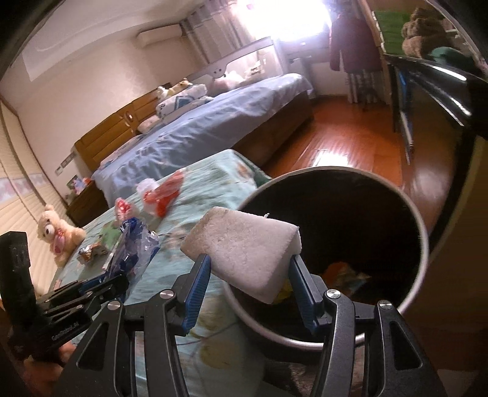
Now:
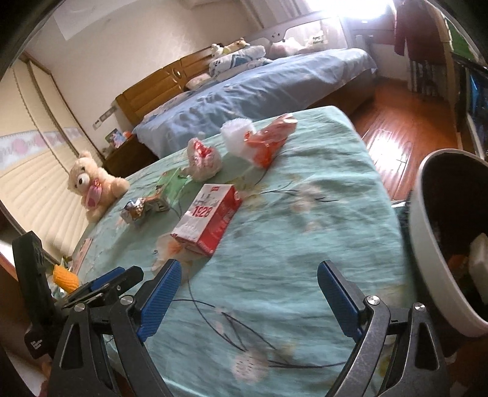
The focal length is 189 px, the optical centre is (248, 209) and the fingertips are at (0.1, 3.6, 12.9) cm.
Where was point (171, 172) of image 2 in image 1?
[108, 224]
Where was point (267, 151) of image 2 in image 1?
[159, 205]
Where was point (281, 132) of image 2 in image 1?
[170, 188]
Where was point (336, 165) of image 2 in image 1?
[203, 209]
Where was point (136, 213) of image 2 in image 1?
[86, 256]
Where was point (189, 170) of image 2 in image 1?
[116, 223]
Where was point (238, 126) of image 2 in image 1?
[144, 187]
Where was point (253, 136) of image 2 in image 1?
[149, 195]
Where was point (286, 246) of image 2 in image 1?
[159, 272]
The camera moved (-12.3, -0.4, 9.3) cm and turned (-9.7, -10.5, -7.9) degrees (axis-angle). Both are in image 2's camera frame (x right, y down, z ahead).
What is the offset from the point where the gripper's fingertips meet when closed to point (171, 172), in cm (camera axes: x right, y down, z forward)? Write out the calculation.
In image 1: (108, 224)
Lens distortion: too large to triangulate
Depth ≈ 32.9 cm
Right of the camera ≈ -14.3 cm
Down from the camera ≈ -7.0 cm
From the fingertips = (right, down, depth) − fingertips = (-14.3, -7.0, 32.9) − (0.1, 3.6, 12.9) = (-14.4, -10.6, 20.0) cm
Would the fingertips close on that exact spot? no
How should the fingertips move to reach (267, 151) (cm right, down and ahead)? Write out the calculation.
In image 1: (159, 205)
Lens distortion: too large to triangulate
Depth ≈ 24.6 cm
Right of the camera ≈ 2.6 cm
Down from the camera ≈ -7.9 cm
From the fingertips = (right, down, depth) − fingertips = (2.6, -7.9, 24.6) − (0.1, 3.6, 12.9) = (2.5, -11.5, 11.7) cm
Would the fingertips close on that exact spot? no
